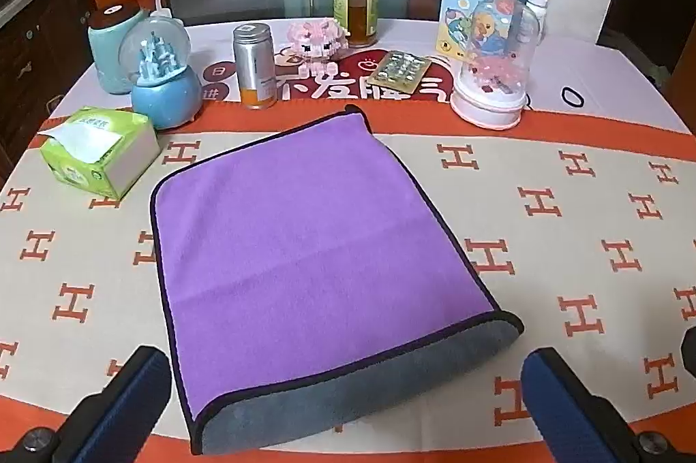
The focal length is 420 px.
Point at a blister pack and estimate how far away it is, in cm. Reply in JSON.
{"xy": [401, 69], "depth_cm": 61.3}
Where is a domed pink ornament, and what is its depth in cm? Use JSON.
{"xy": [491, 71], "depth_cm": 49.0}
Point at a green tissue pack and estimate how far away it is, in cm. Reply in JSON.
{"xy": [99, 153], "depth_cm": 41.3}
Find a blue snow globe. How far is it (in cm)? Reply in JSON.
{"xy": [164, 82], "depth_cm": 48.3}
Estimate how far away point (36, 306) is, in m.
0.363
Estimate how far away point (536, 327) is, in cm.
36.1
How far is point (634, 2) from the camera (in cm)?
229.0
